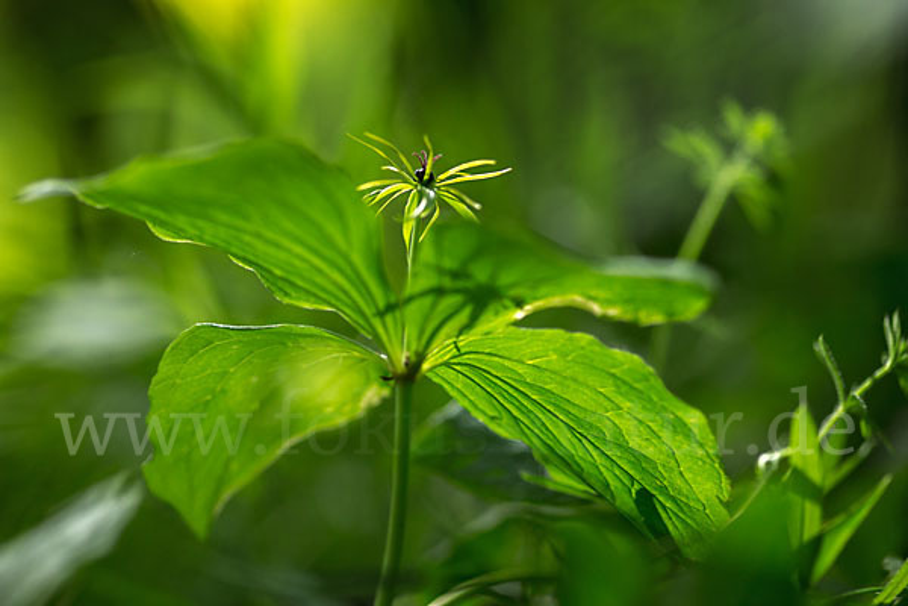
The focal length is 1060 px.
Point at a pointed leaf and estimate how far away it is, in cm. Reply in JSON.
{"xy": [262, 221], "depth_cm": 26.3}
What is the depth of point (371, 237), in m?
0.275
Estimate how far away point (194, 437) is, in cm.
28.3
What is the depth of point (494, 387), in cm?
28.8
